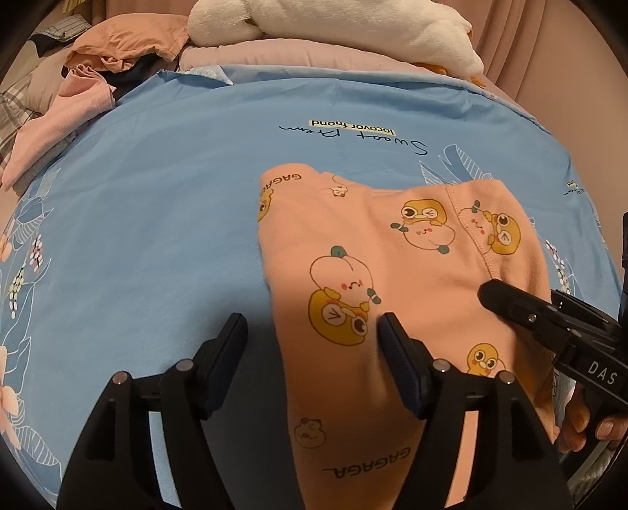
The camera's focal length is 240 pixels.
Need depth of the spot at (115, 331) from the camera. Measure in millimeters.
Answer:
About 102 mm from the camera.
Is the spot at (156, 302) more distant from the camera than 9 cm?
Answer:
yes
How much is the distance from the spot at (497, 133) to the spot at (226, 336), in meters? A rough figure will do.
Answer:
About 0.51 m apart.
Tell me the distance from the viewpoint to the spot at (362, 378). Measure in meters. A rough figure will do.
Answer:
Maybe 0.09 m.
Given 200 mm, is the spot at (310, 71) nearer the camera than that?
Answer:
no
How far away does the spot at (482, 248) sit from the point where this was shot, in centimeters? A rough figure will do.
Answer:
Depth: 12 cm.
